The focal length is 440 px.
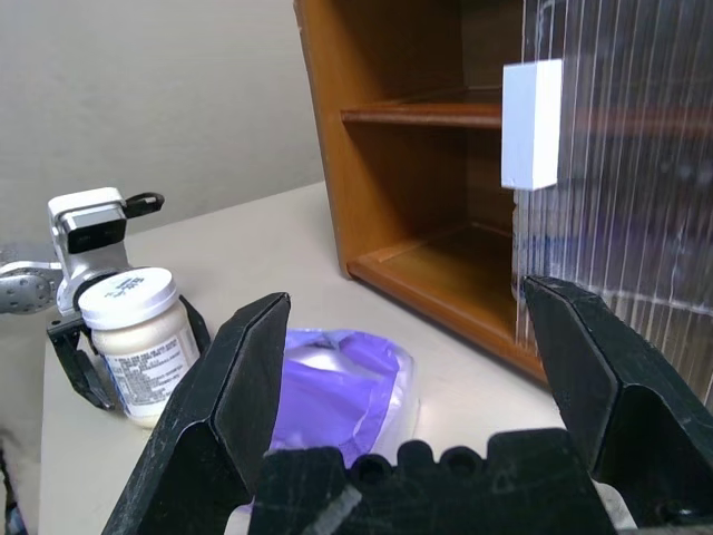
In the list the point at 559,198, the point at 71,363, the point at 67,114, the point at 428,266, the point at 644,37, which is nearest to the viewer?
the point at 644,37

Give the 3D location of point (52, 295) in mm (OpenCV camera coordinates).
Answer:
(-261, 24, 380)

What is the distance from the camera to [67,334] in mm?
280

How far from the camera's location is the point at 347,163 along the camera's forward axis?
1.295ft

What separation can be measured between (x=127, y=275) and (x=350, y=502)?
27.6 cm

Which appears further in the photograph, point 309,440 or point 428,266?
point 428,266

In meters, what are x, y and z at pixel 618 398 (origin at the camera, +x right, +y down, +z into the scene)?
(0.041, 0.020, 0.067)

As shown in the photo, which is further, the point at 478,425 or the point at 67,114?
the point at 67,114

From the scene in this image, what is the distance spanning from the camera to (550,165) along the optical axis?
0.209 meters

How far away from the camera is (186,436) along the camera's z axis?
6.5 centimetres

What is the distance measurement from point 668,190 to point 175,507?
0.691 feet

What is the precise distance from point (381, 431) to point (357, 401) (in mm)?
20

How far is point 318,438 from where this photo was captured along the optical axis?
0.580ft

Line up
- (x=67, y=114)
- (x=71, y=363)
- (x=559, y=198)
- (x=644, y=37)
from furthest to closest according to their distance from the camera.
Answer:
1. (x=67, y=114)
2. (x=71, y=363)
3. (x=559, y=198)
4. (x=644, y=37)

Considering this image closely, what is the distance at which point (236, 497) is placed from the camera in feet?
0.244

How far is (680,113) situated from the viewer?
173 millimetres

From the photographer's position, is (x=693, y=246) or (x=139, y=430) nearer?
(x=693, y=246)

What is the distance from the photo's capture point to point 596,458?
0.239 feet

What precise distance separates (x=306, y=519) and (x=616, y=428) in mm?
50

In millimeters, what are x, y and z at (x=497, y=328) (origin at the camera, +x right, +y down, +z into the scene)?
(96, 39, 287)

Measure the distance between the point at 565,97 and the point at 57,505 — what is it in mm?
314

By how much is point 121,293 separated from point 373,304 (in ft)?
0.658

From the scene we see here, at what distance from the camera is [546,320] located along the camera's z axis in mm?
95
